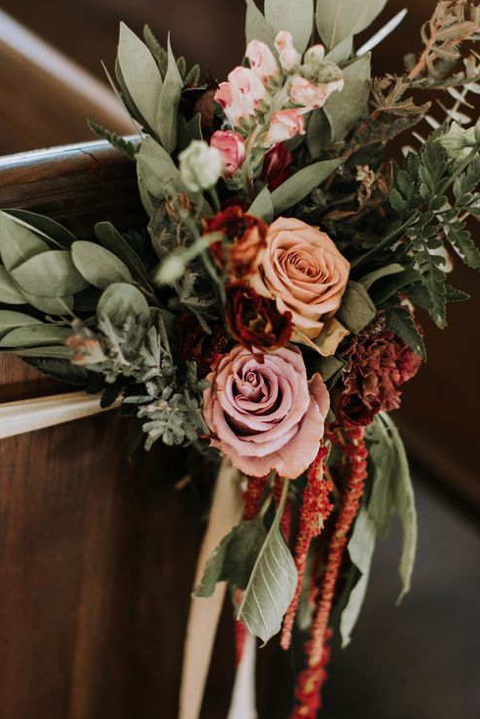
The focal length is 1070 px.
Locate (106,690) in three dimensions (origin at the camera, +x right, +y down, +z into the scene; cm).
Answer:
(-13, 32, 105)

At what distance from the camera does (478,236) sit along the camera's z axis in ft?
5.54

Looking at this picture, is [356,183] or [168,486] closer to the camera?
[356,183]

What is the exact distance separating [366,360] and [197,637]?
0.38 metres

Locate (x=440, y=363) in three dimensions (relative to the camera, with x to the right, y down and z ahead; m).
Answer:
(0.34, 0.01, 1.83)

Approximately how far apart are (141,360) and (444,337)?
1172 millimetres

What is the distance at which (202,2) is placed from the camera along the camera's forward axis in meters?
2.30

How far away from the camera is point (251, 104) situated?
675mm

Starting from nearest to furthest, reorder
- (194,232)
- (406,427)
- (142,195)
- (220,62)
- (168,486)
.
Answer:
(194,232) < (142,195) < (168,486) < (406,427) < (220,62)

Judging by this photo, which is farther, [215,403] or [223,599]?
[223,599]

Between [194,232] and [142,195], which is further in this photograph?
[142,195]

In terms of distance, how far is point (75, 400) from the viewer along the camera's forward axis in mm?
803

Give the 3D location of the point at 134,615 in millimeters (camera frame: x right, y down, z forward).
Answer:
(-99, 242, 1026)

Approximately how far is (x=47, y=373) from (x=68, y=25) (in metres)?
1.91

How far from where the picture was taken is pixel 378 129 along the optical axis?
75 centimetres

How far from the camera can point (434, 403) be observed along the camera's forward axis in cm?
183

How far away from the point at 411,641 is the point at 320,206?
62.4 inches

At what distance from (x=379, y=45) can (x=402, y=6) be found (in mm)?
78

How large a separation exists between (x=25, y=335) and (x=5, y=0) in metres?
2.08

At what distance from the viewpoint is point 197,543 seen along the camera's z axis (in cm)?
102

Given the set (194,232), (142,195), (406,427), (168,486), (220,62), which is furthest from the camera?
(220,62)

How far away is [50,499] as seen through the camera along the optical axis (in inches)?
35.2

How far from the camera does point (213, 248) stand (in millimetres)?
634
